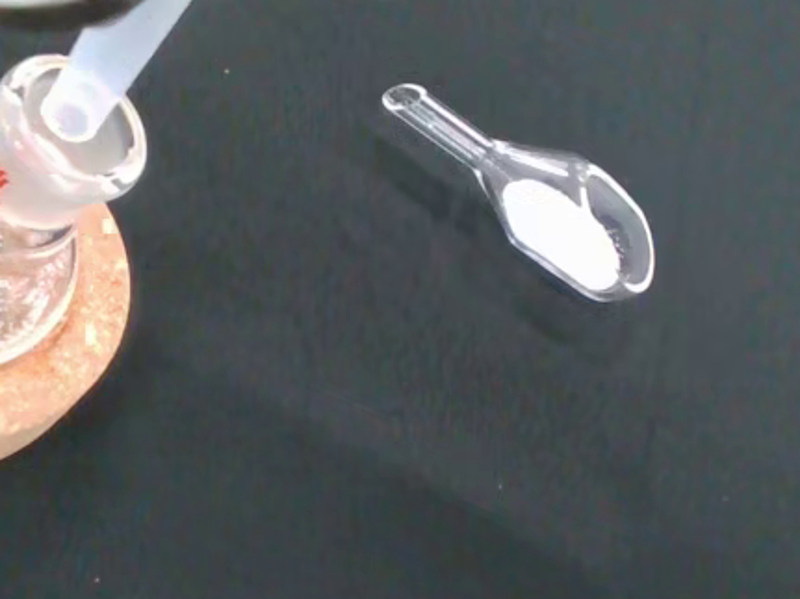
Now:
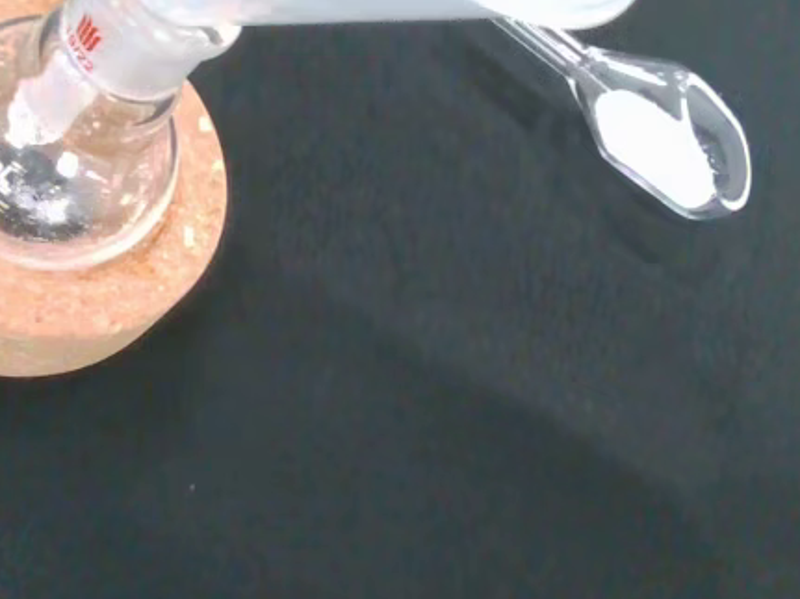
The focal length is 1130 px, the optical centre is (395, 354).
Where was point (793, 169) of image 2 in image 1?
[698, 250]
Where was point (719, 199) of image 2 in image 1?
[624, 283]
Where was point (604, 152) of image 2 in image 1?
[513, 239]
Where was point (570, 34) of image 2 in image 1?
[476, 128]
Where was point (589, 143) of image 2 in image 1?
[498, 230]
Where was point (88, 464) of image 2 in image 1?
out of view
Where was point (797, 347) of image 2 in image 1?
[706, 421]
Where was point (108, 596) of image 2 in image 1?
out of view
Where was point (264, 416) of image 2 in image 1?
[173, 506]
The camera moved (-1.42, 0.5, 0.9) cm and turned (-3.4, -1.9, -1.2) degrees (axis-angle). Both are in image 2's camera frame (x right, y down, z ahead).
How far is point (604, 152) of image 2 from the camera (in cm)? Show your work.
In image 1: (513, 239)
Lens distortion: small
Corrected for the turn = (513, 239) rotated by (3.4, 1.9, 1.2) degrees = (555, 173)
Parallax in x = 555 - 604 = -49 px
Pixels from centre = 555 - 395 = 160 px
Depth = (focal length * move right - pixels from centre * move ahead) / parallax = (1130 * (-1.42) - 160 * 0.9) / (-49) = (-1604.6 - 144) / (-49) = -1748.6 / (-49) = 35.7 cm
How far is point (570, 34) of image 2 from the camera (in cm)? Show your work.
In image 1: (476, 128)
Lens distortion: small
Corrected for the turn = (476, 128) rotated by (3.4, 1.9, 1.2) degrees = (521, 59)
Parallax in x = 521 - 570 = -49 px
Pixels from centre = 521 - 395 = 126 px
Depth = (focal length * move right - pixels from centre * move ahead) / parallax = (1130 * (-1.42) - 126 * 0.9) / (-49) = (-1604.6 - 113.4) / (-49) = -1718 / (-49) = 35.1 cm
